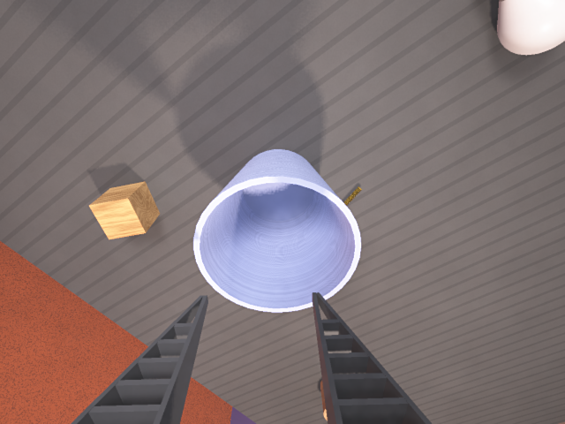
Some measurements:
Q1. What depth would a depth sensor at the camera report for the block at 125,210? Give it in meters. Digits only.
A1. 0.20

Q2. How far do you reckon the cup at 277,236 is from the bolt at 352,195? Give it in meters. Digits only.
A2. 0.07

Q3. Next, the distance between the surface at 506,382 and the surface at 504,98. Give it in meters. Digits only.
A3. 0.35

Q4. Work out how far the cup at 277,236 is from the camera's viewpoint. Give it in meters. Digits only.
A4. 0.22

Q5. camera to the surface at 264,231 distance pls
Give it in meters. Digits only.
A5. 0.22

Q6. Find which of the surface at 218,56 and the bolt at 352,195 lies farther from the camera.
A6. bolt at 352,195

